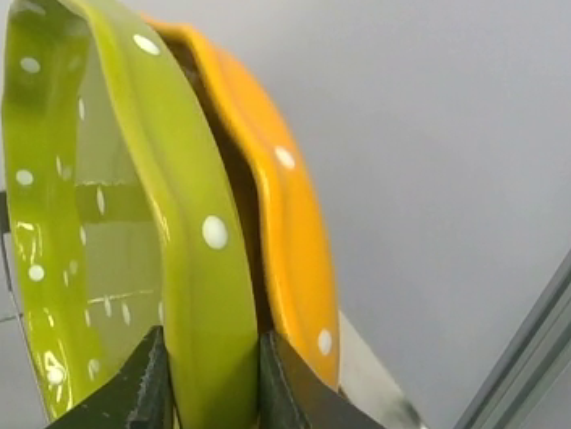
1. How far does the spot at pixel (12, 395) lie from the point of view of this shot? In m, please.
~0.540m
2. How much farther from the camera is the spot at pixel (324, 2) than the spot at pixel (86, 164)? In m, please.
~0.099m
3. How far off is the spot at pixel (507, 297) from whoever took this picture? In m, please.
~0.479m
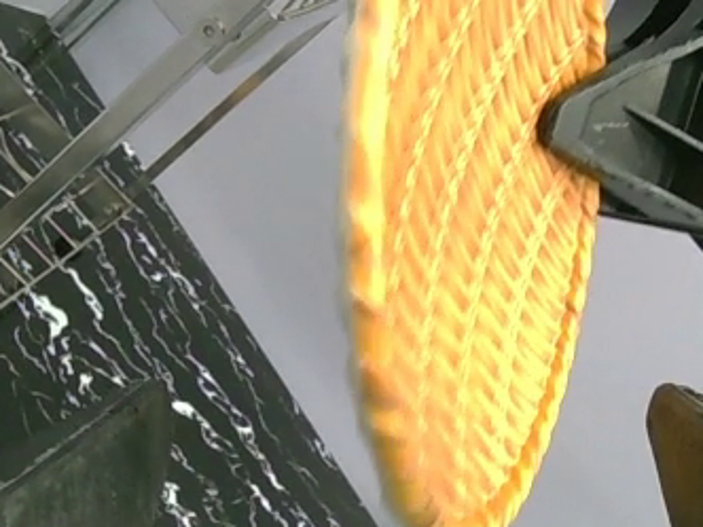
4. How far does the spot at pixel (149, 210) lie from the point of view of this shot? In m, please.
~0.894m
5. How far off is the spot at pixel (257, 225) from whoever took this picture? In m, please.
~0.932m
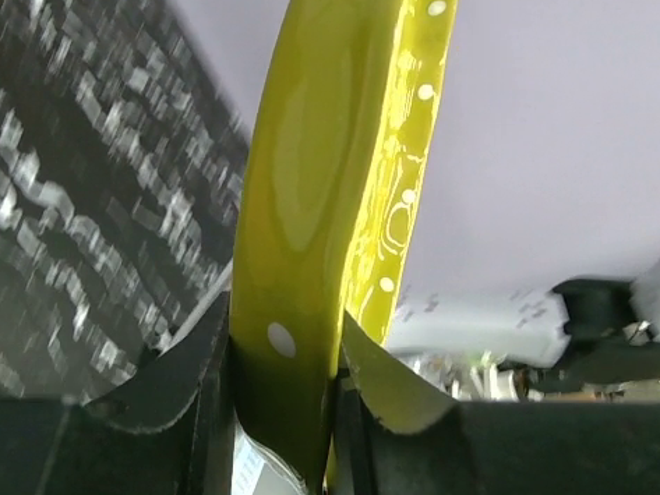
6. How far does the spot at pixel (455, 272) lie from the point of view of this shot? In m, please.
~0.900m
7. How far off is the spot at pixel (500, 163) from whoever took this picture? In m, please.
~0.793m
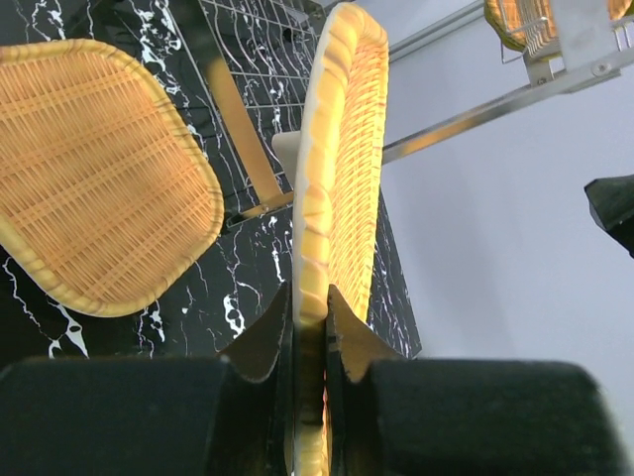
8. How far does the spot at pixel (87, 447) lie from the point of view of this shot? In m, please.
~0.030m
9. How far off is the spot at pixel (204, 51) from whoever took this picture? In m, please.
~0.378m
